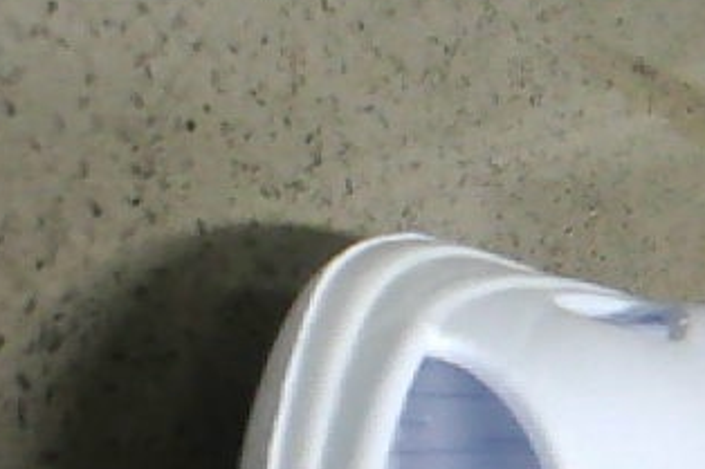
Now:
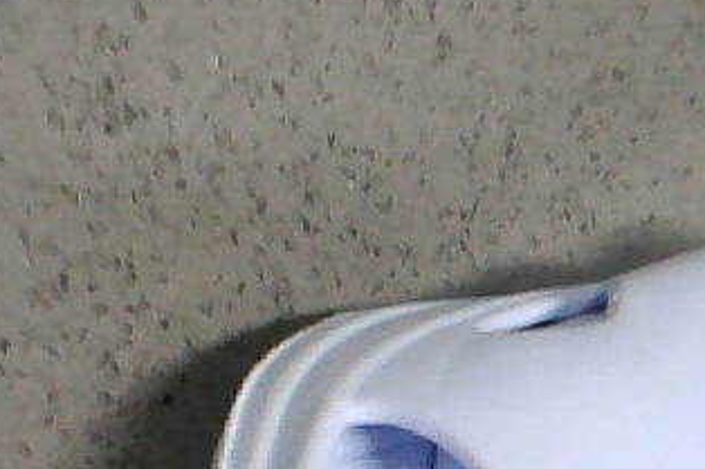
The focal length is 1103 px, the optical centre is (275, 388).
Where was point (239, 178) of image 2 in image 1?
out of view
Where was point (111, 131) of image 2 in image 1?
out of view
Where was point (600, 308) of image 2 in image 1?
moved
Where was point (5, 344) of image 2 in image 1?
[50, 10]
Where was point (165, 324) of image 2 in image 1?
[194, 49]
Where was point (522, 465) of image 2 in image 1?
moved
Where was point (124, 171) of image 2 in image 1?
out of view
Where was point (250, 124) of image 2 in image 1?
out of view
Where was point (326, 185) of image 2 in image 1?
out of view
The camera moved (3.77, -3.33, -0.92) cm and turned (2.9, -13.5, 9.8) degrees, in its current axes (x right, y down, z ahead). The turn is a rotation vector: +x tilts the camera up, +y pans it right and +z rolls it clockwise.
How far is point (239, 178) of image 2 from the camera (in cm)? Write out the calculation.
In image 1: out of view, so can't triangulate
Depth ~ 19.8 cm
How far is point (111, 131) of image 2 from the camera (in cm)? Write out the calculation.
In image 1: out of view, so can't triangulate
Depth ~ 18.4 cm
